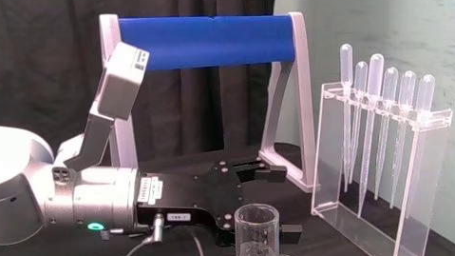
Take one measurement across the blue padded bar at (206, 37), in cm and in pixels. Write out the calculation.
True size ≈ 6.7 cm
Edges: (206, 17), (207, 65)
Size in the image = √((207 − 206)² + (65 − 17)²) = 48 px
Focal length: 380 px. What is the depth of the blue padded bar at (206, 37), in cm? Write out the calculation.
Distance = focal length × true size / size in the image = 380 × 6.7 / 48 = 53.0 cm
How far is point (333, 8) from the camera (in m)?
1.085
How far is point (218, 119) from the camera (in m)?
1.090
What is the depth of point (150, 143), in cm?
116.9
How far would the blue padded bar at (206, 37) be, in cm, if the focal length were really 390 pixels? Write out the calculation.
Distance = focal length × true size / size in the image = 390 × 6.7 / 48 = 54.4 cm
